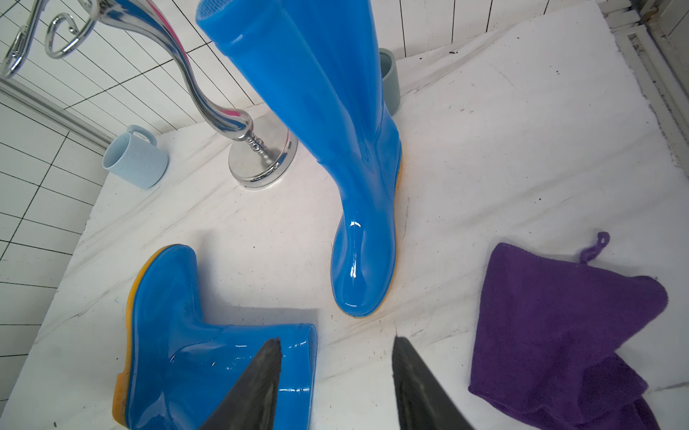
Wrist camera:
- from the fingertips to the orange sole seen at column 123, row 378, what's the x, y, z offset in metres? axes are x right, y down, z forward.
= (-0.291, 0.159, 0.234)
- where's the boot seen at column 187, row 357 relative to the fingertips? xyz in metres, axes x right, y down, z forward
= (-0.215, 0.143, 0.253)
